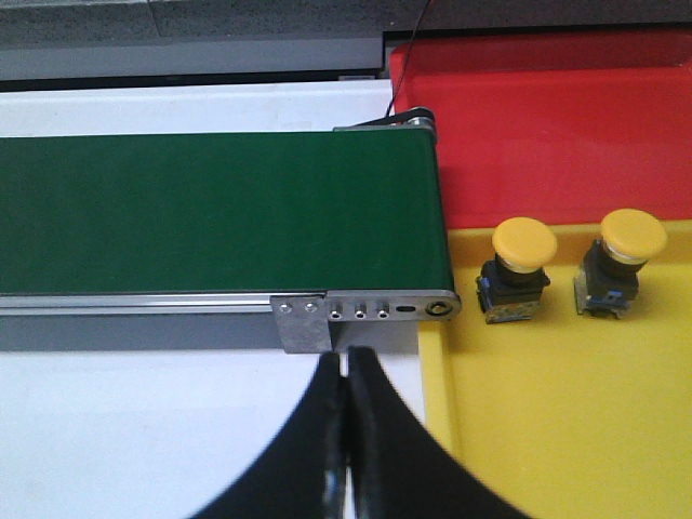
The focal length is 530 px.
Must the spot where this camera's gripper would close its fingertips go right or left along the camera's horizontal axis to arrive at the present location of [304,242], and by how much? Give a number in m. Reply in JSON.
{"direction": "left", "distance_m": 0.027}

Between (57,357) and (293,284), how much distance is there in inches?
7.37

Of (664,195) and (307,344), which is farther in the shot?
(664,195)

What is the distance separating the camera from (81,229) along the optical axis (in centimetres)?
35.4

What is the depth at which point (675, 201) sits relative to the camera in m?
0.442

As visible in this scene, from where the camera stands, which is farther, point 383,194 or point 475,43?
point 475,43

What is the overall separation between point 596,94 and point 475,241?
25.6cm

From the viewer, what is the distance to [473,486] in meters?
0.066

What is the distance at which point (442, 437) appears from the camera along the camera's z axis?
299mm

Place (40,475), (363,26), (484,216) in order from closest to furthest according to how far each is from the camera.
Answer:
(40,475) → (484,216) → (363,26)

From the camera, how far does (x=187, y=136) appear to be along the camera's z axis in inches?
16.08

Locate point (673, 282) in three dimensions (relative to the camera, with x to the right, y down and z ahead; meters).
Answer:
(0.240, 0.026, 0.391)

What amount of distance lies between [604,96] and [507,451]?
37.9 centimetres

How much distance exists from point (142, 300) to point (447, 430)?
0.194 m

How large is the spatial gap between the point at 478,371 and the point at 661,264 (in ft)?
0.557

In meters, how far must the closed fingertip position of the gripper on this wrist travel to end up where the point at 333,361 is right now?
0.014

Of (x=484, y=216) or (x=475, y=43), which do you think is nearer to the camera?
(x=484, y=216)

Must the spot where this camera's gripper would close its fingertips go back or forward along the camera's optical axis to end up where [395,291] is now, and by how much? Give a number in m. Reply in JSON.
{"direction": "forward", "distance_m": 0.196}

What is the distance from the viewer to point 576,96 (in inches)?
20.96

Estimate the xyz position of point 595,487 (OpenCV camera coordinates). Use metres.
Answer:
(0.143, 0.136, 0.305)

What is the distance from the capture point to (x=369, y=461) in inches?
2.90

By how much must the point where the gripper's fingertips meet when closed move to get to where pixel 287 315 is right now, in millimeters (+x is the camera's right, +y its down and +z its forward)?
(-37, 10, 213)

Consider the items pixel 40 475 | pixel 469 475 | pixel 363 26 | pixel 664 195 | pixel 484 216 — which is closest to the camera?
pixel 469 475

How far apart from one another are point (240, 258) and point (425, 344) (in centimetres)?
12.8

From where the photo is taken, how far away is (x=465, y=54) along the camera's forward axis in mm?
545

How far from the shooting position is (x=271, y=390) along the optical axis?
353 millimetres

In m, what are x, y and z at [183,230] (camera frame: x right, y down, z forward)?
(-0.104, -0.011, 0.350)
